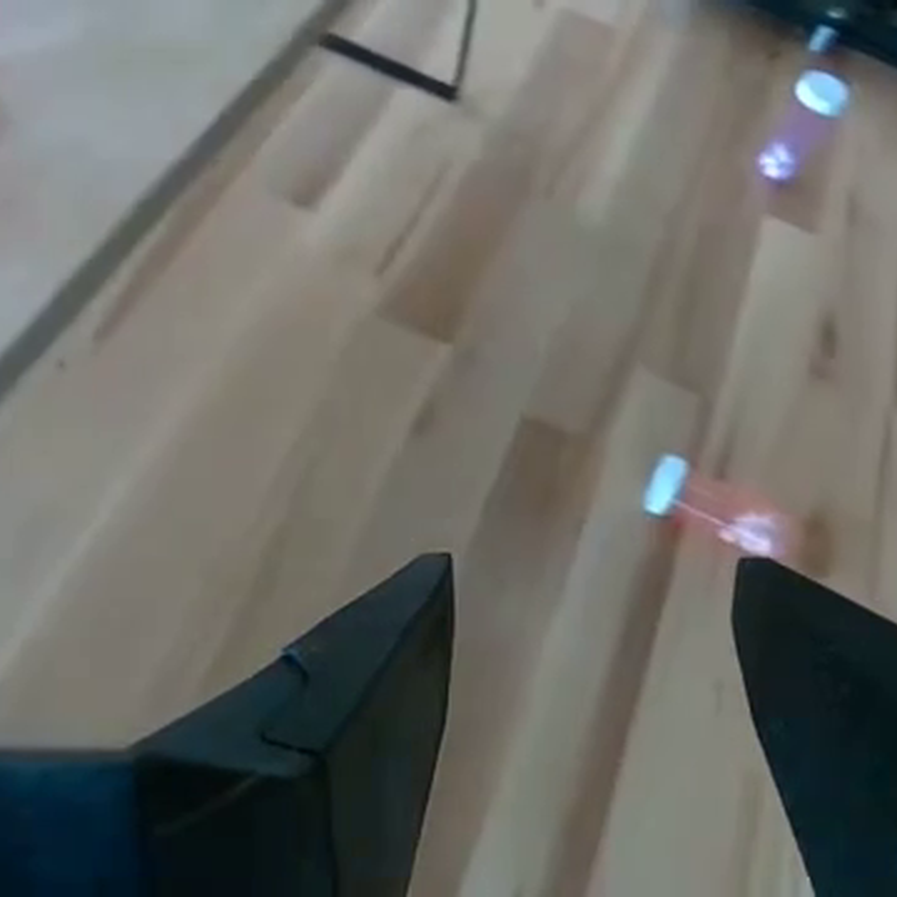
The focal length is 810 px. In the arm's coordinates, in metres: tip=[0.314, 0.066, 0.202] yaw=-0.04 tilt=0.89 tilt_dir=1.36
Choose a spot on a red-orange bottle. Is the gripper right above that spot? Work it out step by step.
Red-orange bottle: pixel (718, 507)
Where the gripper would land: (443, 795)
Error right in the image ≈ 0.120 m
Error up in the image ≈ 0.128 m
Image right, in the arm's axes = (cos(yaw), sin(yaw)) = (cos(-0.04), sin(-0.04)) = (0.999, -0.040)
Image up, in the arm's axes = (-sin(yaw), cos(yaw)) = (0.040, 0.999)
Move = error right · image right + error up · image up = 0.120 · (0.999, -0.040) + 0.128 · (0.040, 0.999) = (0.125, 0.123) m
Target = tip + move = (0.314, 0.066) + (0.125, 0.123) = (0.439, 0.189) m
Length of the move = √(0.125² + 0.123²) = 0.175 m
Lined up (within 0.02 m)? 0.175 ≥ 0.02, so no
